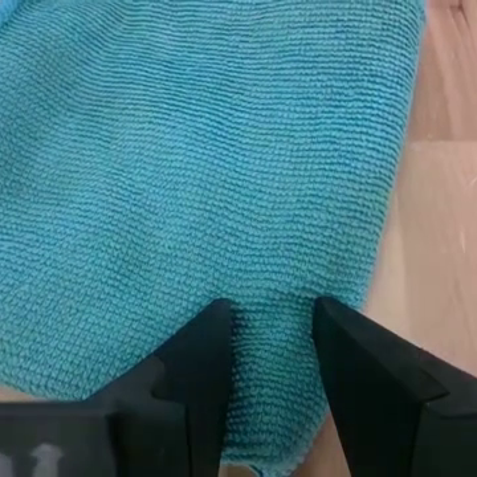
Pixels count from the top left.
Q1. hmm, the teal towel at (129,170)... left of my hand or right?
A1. Left.

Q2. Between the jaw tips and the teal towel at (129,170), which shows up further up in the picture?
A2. The teal towel at (129,170).

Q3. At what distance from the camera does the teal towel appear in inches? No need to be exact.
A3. 5 inches.

